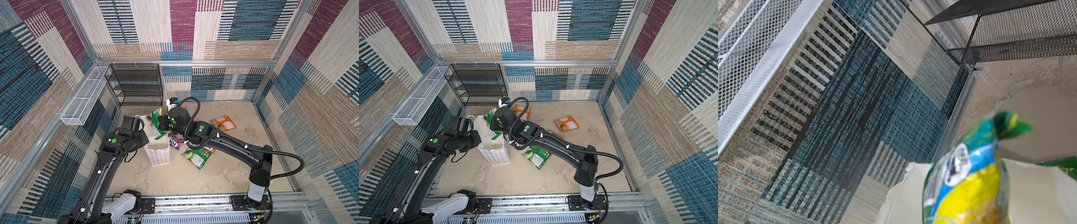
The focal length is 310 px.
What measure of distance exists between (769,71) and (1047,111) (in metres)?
0.422

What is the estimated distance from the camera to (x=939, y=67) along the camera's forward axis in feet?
2.368

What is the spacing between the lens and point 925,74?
27.36 inches

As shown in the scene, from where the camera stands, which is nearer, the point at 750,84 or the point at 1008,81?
the point at 750,84

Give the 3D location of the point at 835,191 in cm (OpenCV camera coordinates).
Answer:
(-10.8, 13.7, 56.8)

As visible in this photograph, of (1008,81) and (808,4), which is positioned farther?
(1008,81)

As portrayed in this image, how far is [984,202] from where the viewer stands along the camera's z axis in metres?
0.076

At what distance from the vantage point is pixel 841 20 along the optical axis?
57.8 cm

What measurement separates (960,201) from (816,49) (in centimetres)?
50.7

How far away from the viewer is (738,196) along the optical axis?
482 millimetres

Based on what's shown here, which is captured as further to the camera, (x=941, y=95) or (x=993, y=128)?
(x=941, y=95)

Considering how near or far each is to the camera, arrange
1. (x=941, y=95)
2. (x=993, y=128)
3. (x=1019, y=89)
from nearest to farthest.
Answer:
(x=993, y=128) < (x=1019, y=89) < (x=941, y=95)

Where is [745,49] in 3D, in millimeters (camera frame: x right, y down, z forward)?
(-189, -71, 439)

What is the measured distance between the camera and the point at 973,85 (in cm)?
67.8

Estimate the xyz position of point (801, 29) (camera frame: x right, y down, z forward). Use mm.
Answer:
(-119, -97, 434)

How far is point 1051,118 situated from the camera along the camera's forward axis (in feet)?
1.586

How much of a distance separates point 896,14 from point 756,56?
0.299 m

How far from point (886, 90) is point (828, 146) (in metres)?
0.156

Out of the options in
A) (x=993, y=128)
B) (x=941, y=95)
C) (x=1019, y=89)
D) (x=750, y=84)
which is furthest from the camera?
(x=941, y=95)

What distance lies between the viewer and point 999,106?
583 millimetres

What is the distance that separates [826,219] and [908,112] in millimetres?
257

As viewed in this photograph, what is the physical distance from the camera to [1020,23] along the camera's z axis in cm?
56.2

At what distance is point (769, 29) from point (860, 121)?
0.212 metres
